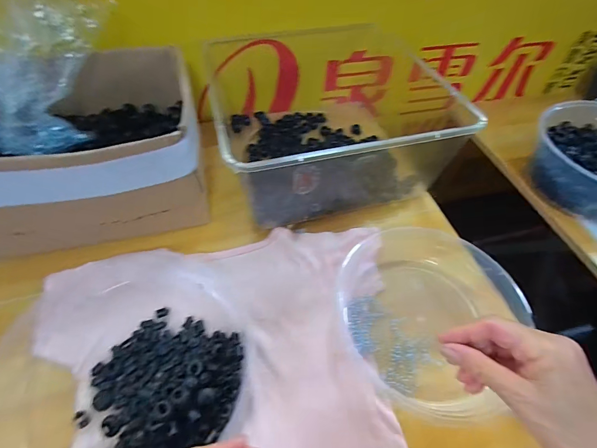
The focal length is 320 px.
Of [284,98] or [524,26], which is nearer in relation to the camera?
[284,98]

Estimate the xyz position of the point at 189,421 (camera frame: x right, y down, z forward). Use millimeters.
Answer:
(-95, 173, 280)

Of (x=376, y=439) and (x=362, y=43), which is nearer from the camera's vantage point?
(x=376, y=439)

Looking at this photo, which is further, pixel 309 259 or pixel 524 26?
pixel 524 26

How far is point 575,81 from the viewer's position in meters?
0.772

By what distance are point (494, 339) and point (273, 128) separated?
454 millimetres

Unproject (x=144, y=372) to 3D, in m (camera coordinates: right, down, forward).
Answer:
(-0.153, 0.148, 0.318)

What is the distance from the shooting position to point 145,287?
372 millimetres

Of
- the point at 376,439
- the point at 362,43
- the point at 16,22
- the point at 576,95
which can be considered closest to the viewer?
the point at 376,439

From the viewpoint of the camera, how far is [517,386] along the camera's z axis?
0.228 m

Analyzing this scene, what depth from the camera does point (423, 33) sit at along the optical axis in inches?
37.95

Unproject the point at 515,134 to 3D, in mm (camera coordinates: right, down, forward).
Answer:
(481, -199, 709)

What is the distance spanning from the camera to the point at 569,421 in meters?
0.208

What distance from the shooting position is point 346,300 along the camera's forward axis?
37.2cm

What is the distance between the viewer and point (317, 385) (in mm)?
318

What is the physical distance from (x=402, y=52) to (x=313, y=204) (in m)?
0.836

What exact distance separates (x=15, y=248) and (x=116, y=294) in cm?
15.1

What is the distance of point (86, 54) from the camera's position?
1.400 ft

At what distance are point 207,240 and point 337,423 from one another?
26.9 centimetres

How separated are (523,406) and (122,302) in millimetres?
382

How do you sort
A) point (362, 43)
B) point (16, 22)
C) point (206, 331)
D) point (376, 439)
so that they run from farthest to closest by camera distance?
point (362, 43)
point (16, 22)
point (206, 331)
point (376, 439)

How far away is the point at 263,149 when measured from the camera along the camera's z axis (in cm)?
53.3

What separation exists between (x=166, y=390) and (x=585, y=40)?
0.994 metres
